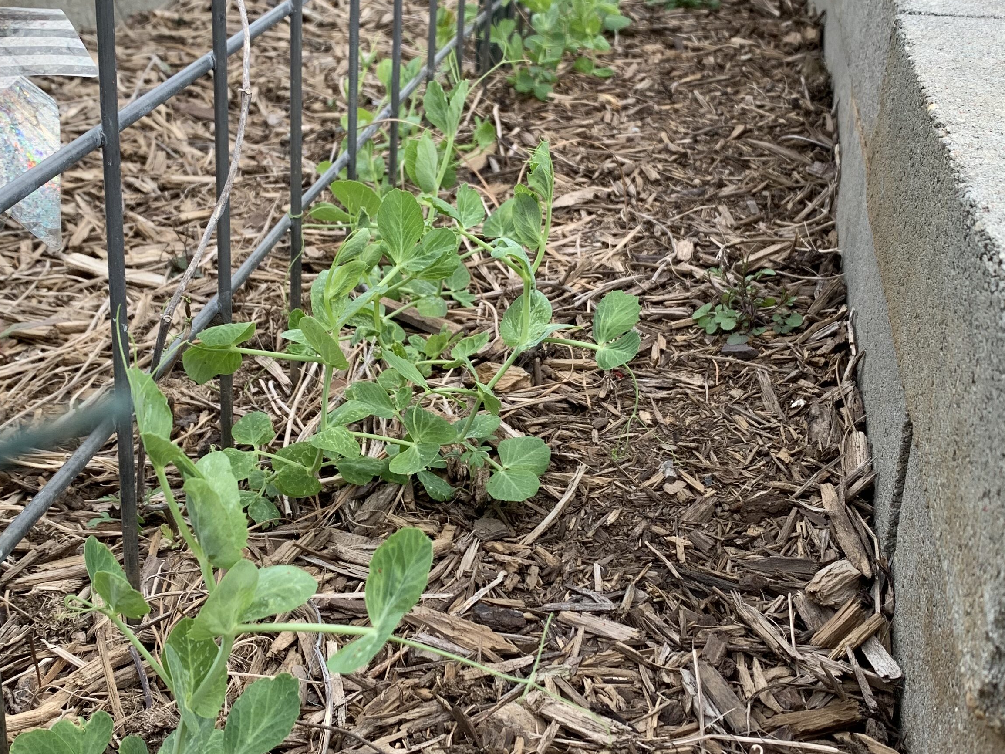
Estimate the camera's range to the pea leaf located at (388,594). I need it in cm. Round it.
I'd say 56 cm.
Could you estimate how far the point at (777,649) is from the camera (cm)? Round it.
Approximately 66 cm.
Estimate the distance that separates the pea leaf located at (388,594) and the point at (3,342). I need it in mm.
Approximately 334 mm.
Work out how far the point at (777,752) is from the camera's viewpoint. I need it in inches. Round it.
Looks like 25 in.
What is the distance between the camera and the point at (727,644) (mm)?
Around 664 mm.
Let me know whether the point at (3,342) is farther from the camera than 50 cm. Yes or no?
yes
